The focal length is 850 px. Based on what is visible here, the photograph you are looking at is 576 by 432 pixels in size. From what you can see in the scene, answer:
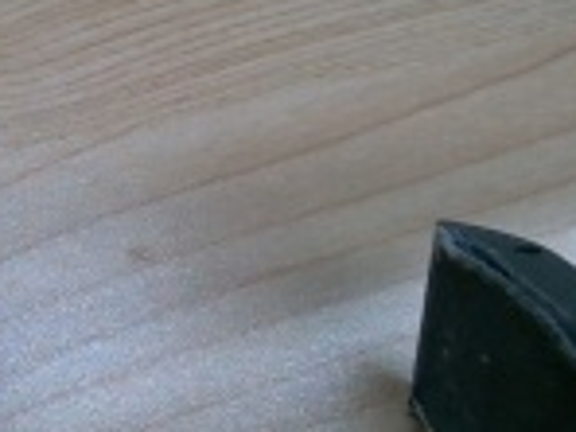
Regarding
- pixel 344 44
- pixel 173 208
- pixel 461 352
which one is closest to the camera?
pixel 461 352

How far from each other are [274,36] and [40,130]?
0.137 ft

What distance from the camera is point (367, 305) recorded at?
0.390 ft

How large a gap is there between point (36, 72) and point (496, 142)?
7.1 cm

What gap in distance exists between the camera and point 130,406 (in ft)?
0.342

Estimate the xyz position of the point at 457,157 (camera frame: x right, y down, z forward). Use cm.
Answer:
(2.4, -0.9, 13.5)

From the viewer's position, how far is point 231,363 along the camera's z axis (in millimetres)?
110

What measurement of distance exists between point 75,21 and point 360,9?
4.7 cm

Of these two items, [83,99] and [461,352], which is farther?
[83,99]

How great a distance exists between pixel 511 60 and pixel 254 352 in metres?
0.068

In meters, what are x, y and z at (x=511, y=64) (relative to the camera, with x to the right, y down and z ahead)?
(0.034, -0.024, 0.147)

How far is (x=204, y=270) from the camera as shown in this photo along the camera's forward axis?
11.6 centimetres

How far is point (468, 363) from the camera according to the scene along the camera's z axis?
0.295 feet

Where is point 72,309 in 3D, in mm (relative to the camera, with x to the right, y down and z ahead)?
(-28, 12, 109)

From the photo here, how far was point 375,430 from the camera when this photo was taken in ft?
0.361

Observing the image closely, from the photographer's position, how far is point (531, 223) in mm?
131

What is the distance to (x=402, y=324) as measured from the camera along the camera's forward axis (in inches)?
4.67

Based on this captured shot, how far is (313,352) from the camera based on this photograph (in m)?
0.114

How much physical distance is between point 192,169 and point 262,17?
0.033m

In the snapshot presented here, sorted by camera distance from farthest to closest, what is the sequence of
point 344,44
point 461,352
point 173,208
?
point 344,44, point 173,208, point 461,352

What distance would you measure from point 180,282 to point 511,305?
1.82 inches

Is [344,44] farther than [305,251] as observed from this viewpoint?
Yes
